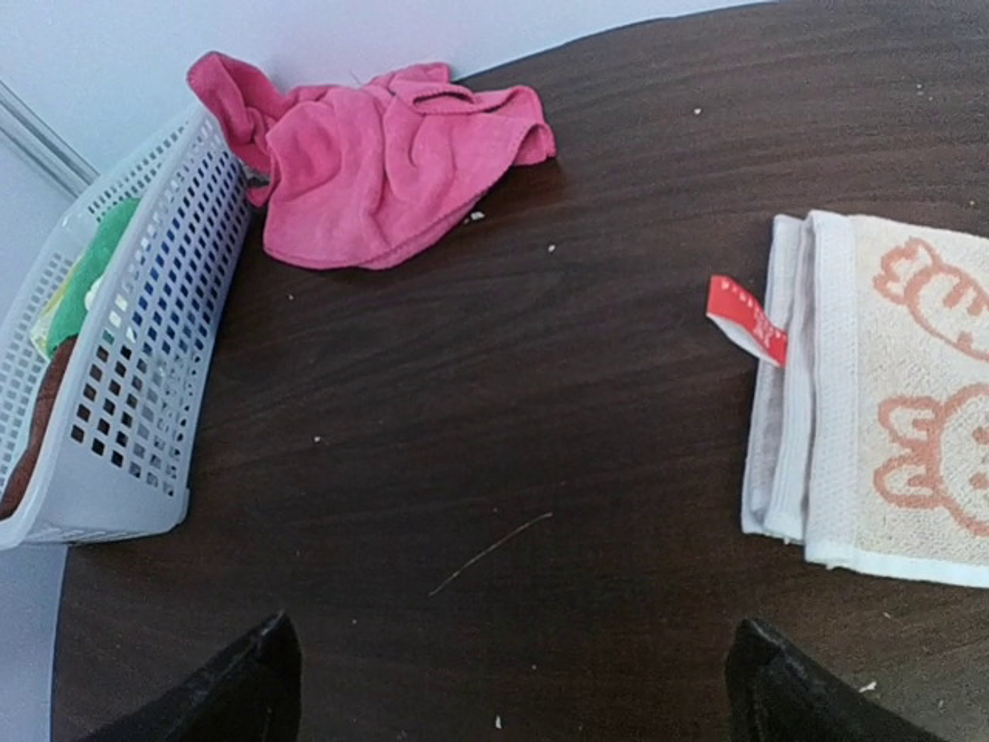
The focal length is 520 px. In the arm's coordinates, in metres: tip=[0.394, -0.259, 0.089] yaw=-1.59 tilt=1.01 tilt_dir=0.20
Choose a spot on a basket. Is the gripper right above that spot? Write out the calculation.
Basket: at (112, 472)
Spot straight below the gripper: (587, 661)
Offset right in the image ≈ -0.205 m
Offset up in the image ≈ 0.063 m
Image right, in the arm's axes = (cos(yaw), sin(yaw)) = (cos(-1.59), sin(-1.59)) = (-0.019, -1.000)
Image up, in the arm's axes = (-sin(yaw), cos(yaw)) = (1.000, -0.019)
Move = offset right · image right + offset up · image up = -0.205 · (-0.019, -1.000) + 0.063 · (1.000, -0.019) = (0.067, 0.204) m
Goal = tip + move = (0.394, -0.259) + (0.067, 0.204) = (0.461, -0.055) m
Length of the move = √(0.067² + 0.204²) = 0.215 m
Lined up (within 0.02 m)? 0.215 ≥ 0.02, so no
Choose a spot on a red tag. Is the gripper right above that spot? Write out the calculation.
Red tag: at (736, 313)
Spot straight below the gripper: (587, 661)
Offset right in the image ≈ 0.062 m
Offset up in the image ≈ 0.094 m
Image right, in the arm's axes = (cos(yaw), sin(yaw)) = (cos(-1.59), sin(-1.59)) = (-0.019, -1.000)
Image up, in the arm's axes = (-sin(yaw), cos(yaw)) = (1.000, -0.019)
Move = offset right · image right + offset up · image up = 0.062 · (-0.019, -1.000) + 0.094 · (1.000, -0.019) = (0.093, -0.064) m
Goal = tip + move = (0.394, -0.259) + (0.093, -0.064) = (0.487, -0.323) m
Length of the move = √(0.093² + (-0.064)²) = 0.113 m
Lined up (within 0.02 m)? 0.113 ≥ 0.02, so no
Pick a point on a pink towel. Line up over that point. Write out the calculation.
Pink towel: at (376, 166)
Spot straight below the gripper: (587, 661)
Offset right in the image ≈ -0.100 m
Offset up in the image ≈ 0.258 m
Image right, in the arm's axes = (cos(yaw), sin(yaw)) = (cos(-1.59), sin(-1.59)) = (-0.019, -1.000)
Image up, in the arm's axes = (-sin(yaw), cos(yaw)) = (1.000, -0.019)
Move = offset right · image right + offset up · image up = -0.100 · (-0.019, -1.000) + 0.258 · (1.000, -0.019) = (0.260, 0.095) m
Goal = tip + move = (0.394, -0.259) + (0.260, 0.095) = (0.654, -0.164) m
Length of the move = √(0.260² + 0.095²) = 0.277 m
Lined up already (within 0.02 m)? 0.277 ≥ 0.02, so no
